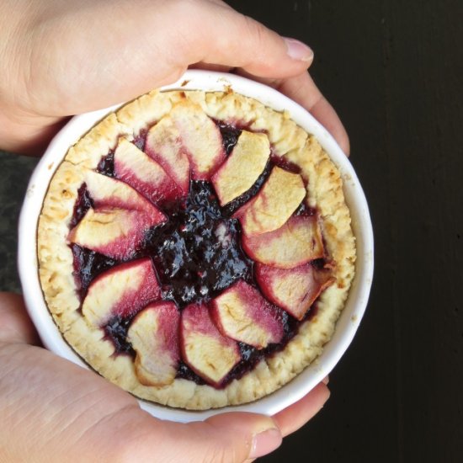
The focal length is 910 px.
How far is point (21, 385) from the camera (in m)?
0.30
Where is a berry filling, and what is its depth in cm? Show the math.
Position in the image: (201, 252)
Edges: (90, 178), (305, 320)
Apparent size = sqrt((305 - 90)**2 + (320 - 178)**2) = 258 px
True size ~ 9.5 cm
Depth = focal length * true size / apparent size = 910 * 9.5 / 258 = 33.5 cm
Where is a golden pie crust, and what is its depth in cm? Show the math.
Position in the image: (316, 197)
Edges: (38, 255), (353, 237)
Apparent size = sqrt((353 - 38)**2 + (255 - 237)**2) = 316 px
True size ~ 11.7 cm
Depth = focal length * true size / apparent size = 910 * 11.7 / 316 = 33.7 cm
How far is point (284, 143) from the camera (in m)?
0.35
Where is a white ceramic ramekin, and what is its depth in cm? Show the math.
Position in the image: (357, 225)
Edges: (23, 207), (372, 275)
Apparent size = sqrt((372 - 23)**2 + (275 - 207)**2) = 356 px
True size ~ 13.0 cm
Depth = focal length * true size / apparent size = 910 * 13.0 / 356 = 33.2 cm
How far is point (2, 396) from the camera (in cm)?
30.2
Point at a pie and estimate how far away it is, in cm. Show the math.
Position in the image: (197, 249)
Edges: (121, 108), (270, 391)
Apparent size = sqrt((270 - 121)**2 + (391 - 108)**2) = 320 px
True size ~ 11.8 cm
Depth = focal length * true size / apparent size = 910 * 11.8 / 320 = 33.6 cm
